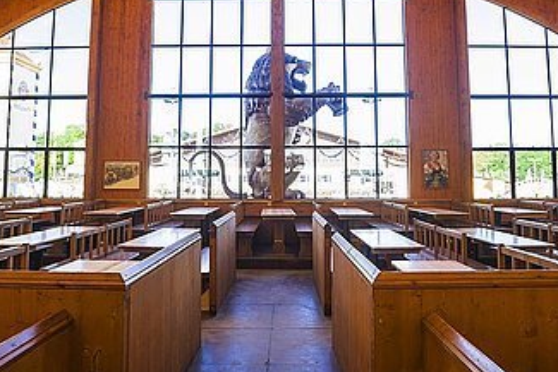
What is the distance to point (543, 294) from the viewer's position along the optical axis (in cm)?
213

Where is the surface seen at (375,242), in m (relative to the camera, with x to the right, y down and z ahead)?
(0.73, 0.41, 3.82)

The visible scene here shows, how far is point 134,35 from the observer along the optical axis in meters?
9.57

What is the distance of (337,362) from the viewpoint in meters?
3.62

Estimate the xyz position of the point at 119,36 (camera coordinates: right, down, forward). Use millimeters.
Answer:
(-3182, -2991, 9583)

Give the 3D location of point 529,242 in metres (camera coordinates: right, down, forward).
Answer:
(2.05, 0.45, 4.13)

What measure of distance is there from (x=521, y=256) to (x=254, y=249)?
17.6 feet

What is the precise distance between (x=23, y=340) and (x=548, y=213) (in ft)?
24.5

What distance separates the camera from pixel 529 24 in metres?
9.59

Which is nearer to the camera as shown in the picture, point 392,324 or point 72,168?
point 392,324

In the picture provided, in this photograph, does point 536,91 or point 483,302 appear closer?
point 483,302

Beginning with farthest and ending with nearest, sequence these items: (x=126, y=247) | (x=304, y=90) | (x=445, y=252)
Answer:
1. (x=304, y=90)
2. (x=445, y=252)
3. (x=126, y=247)

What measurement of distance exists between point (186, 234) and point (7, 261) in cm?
202

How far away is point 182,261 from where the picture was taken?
3.35 metres

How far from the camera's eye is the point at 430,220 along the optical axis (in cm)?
748

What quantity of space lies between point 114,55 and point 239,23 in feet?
8.44

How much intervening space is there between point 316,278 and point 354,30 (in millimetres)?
5678

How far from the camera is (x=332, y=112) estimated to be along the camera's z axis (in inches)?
378

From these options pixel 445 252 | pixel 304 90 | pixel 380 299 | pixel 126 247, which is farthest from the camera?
pixel 304 90

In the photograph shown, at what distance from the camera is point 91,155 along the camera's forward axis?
9551 mm

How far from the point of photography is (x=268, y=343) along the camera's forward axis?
4091 millimetres

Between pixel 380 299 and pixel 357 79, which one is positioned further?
pixel 357 79

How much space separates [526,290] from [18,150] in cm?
1017
